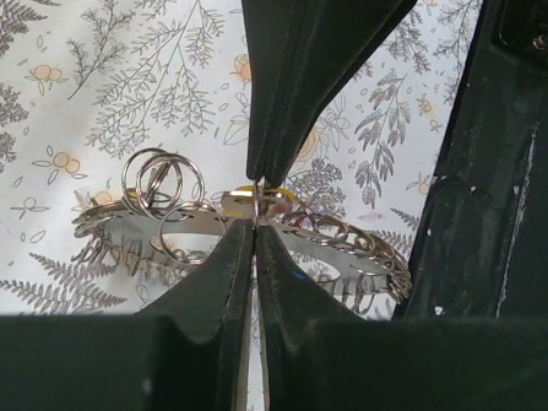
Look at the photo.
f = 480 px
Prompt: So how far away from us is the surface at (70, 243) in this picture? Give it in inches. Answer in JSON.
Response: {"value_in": 11.0}

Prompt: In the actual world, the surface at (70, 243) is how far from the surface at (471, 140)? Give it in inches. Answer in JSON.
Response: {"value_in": 11.4}

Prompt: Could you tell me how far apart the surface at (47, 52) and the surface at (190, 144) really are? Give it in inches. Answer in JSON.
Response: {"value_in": 4.4}

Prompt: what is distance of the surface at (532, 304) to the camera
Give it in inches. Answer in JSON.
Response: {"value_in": 13.4}

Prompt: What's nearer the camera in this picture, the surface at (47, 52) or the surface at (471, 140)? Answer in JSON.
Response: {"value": "surface at (47, 52)"}

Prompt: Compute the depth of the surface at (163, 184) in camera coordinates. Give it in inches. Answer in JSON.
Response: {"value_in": 11.9}

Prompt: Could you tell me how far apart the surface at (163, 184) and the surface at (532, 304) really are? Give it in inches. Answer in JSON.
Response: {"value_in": 10.4}

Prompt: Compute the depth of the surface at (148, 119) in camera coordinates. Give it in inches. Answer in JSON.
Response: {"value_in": 12.1}

